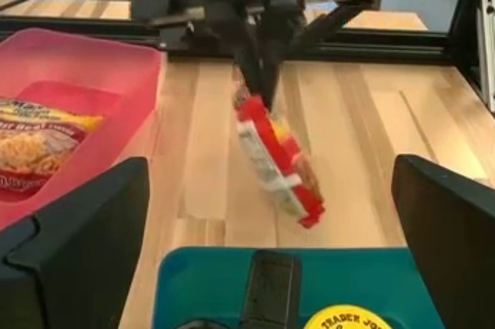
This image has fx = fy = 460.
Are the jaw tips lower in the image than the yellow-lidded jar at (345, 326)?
No.
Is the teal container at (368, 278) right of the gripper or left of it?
Right.
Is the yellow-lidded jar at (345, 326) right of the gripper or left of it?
Right.
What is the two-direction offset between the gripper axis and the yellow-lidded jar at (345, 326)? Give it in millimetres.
Right: 41 millimetres / down: 119 millimetres.
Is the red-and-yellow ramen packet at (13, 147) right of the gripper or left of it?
Left.
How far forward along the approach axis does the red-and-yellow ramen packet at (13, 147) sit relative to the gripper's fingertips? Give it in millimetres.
263 millimetres.
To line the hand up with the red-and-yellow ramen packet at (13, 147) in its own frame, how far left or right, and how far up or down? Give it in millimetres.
Left: 205 millimetres / down: 122 millimetres.
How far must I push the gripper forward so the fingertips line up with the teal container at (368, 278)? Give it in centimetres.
15.8 centimetres.
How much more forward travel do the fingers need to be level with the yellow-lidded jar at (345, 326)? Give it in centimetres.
6.9 centimetres.
